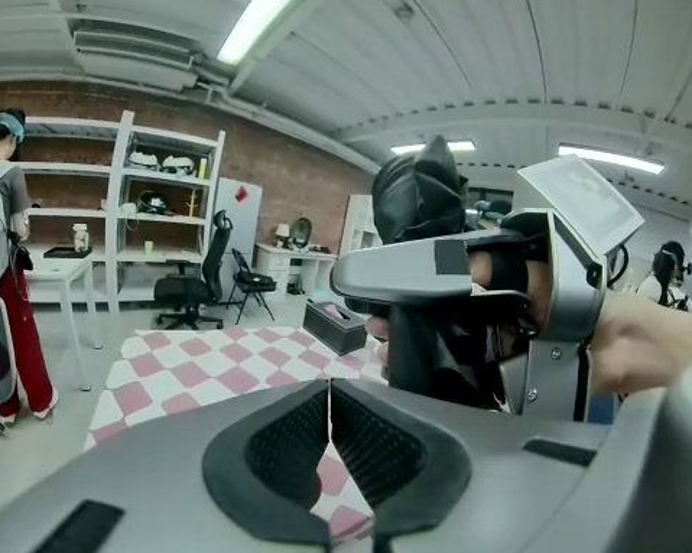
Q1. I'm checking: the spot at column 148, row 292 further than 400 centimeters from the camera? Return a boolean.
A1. false

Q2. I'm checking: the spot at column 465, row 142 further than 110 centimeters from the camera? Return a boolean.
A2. true

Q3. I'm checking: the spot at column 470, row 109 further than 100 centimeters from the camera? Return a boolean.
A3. true

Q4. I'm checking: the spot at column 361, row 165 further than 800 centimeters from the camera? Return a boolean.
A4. false

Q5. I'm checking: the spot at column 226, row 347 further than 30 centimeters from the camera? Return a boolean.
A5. true

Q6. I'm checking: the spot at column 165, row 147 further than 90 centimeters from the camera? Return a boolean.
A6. true

